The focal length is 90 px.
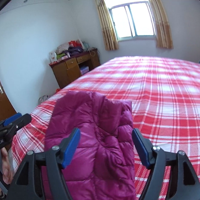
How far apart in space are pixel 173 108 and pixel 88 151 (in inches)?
12.57

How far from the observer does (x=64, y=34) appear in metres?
1.935

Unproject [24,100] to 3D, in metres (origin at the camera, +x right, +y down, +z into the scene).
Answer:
(-1.568, -0.013, 1.486)

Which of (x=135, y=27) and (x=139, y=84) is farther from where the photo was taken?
(x=135, y=27)

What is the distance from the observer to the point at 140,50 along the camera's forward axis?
1.793m

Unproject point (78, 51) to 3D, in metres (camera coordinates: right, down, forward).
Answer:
(-0.497, -1.104, 1.890)

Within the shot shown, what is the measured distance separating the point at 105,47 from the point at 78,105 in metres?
2.294

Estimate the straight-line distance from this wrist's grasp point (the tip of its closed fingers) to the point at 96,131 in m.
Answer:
0.069

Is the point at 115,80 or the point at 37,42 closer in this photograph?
the point at 115,80

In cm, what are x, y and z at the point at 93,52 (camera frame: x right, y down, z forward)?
(-17.7, -122.0, 220.8)

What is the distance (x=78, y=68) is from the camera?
74.42 inches

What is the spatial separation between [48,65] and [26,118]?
218.3cm

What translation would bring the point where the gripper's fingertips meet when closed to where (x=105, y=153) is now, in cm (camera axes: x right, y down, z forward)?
(0.2, 4.4, 1.0)

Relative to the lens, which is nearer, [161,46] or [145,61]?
[145,61]

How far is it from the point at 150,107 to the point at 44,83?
2147 millimetres

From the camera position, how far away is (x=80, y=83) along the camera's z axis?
685mm

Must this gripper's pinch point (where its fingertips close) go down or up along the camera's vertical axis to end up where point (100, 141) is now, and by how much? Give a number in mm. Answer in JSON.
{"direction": "down", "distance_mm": 36}

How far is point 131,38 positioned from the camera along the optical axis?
5.751 ft

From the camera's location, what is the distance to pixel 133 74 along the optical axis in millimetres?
607

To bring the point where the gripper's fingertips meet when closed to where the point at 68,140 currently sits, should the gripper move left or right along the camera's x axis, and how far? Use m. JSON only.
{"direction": "left", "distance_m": 0.041}

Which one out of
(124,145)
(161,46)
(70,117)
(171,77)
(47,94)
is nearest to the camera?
(124,145)

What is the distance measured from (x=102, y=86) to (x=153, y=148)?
0.502 meters

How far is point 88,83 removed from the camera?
65.0cm

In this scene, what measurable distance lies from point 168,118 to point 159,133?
7.2 centimetres

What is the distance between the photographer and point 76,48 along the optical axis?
6.482ft

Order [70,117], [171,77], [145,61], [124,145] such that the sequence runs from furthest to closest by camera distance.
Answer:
1. [145,61]
2. [171,77]
3. [70,117]
4. [124,145]

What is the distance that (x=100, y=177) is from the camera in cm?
11.3
